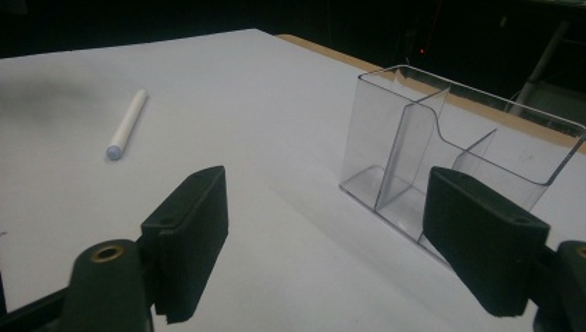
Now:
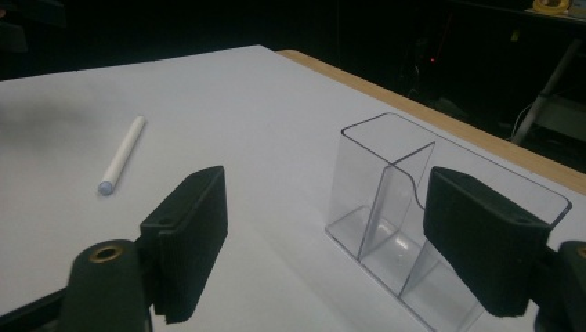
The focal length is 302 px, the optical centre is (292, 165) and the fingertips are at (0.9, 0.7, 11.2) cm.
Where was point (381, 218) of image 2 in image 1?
[395, 174]
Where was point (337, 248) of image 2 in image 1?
[352, 202]
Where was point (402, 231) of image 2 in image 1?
[415, 186]
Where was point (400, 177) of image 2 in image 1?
[421, 113]
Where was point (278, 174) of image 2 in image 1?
[285, 141]
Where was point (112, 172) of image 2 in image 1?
[119, 138]
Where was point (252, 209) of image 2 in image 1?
[263, 171]
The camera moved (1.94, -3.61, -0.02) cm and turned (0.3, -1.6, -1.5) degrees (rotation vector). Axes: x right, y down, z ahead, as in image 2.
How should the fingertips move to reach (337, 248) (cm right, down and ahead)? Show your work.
In image 1: (352, 202)
Lens distortion: small
Without the rotation = (352, 202) rotated by (-0.3, 1.6, 1.5) degrees = (360, 206)
Shift in y = 206 - 248 = -42 px
Pixels from centre = 206 - 165 = 41 px
Depth = (focal length * move down - pixels from centre * move ahead) / shift = (302 * (-3.61) - 41 * (-0.02)) / (-42) = (-1090.22 - (-0.82)) / (-42) = -1089.4 / (-42) = 25.9 cm
Right of the camera = (x - centre x) * depth / focal length = (337 - 292) * 25.9 / 302 = 3.9 cm
Down from the camera = (y - centre y) * depth / focal length = (248 - 165) * 25.9 / 302 = 7.1 cm
Offset = (right, down, depth) - fingertips = (3.9, 7.1, 25.9) - (0.9, 0.7, 11.2) = (3.0, 6.4, 14.7) cm
Is that point where the fingertips would close? no
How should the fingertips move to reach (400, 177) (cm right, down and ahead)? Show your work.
In image 1: (421, 113)
Lens distortion: small
Without the rotation = (421, 113) rotated by (-0.3, 1.6, 1.5) degrees = (432, 118)
Shift in y = 118 - 177 = -59 px
Pixels from centre = 118 - 165 = -47 px
Depth = (focal length * move down - pixels from centre * move ahead) / shift = (302 * (-3.61) - (-47) * (-0.02)) / (-59) = (-1090.22 - 0.94) / (-59) = -1091.16 / (-59) = 18.5 cm
Right of the camera = (x - centre x) * depth / focal length = (400 - 292) * 18.5 / 302 = 6.6 cm
Down from the camera = (y - centre y) * depth / focal length = (177 - 165) * 18.5 / 302 = 0.7 cm
Offset = (right, down, depth) - fingertips = (6.6, 0.7, 18.5) - (0.9, 0.7, 11.2) = (5.7, 0.0, 7.3) cm
Is that point where the fingertips would close? no
